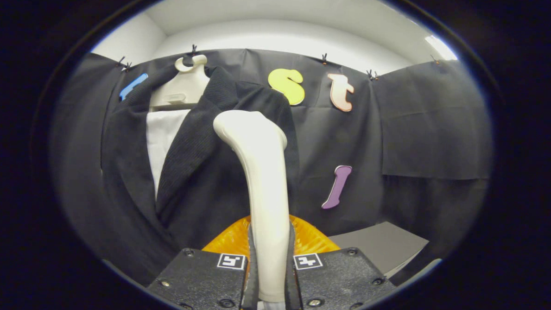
- Need to know the nearer one: pixel column 257, row 165 or pixel column 223, row 105.
- pixel column 257, row 165
- What distance separates pixel column 181, row 149 from pixel column 195, row 231?
- 134 millimeters
- Say the depth of pixel column 181, row 149.
- 168 millimeters
- Depth to pixel column 195, row 231, please.
- 168 millimeters
- Do you think pixel column 265, row 222 or pixel column 393, row 176 is closer to the camera?
- pixel column 265, row 222
- Determine whether pixel column 355, row 142 is located at a distance greater than 1900 millimeters from the camera. (Y/N)
- N
